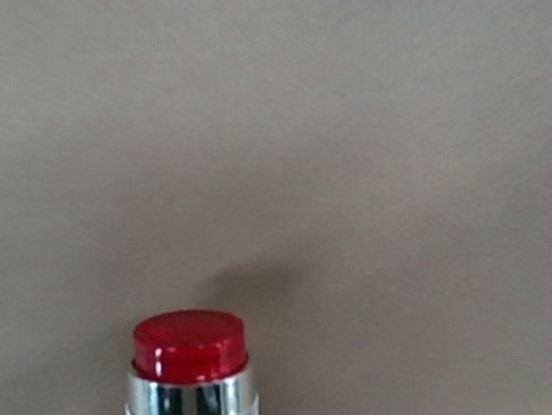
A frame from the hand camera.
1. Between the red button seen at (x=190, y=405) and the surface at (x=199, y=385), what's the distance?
~4 mm.
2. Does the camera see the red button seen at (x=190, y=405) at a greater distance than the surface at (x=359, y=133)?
No.
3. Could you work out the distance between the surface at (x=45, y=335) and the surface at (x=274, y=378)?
~56 mm.
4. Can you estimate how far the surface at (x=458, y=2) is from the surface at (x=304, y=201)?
~54 mm.
